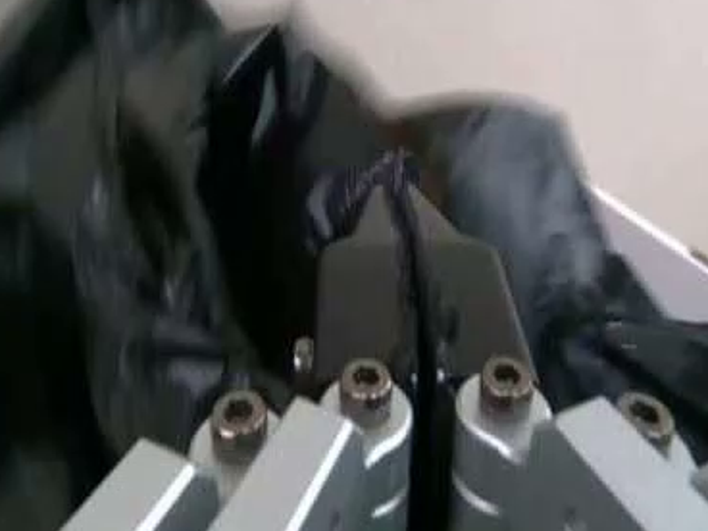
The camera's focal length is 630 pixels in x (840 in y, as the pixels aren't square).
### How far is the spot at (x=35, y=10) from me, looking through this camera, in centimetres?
Roughly 35.7 cm.

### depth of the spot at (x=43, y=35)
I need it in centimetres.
Somewhere near 35.9 cm.

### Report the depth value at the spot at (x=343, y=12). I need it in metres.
The depth is 0.536 m.

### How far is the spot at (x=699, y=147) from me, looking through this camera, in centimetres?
105.4 cm.

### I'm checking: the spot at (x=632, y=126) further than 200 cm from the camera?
no

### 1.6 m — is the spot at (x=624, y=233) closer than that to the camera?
yes

